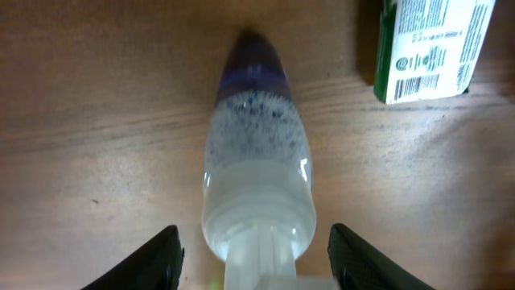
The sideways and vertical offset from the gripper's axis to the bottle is 0.00 meters right and 0.02 meters up.
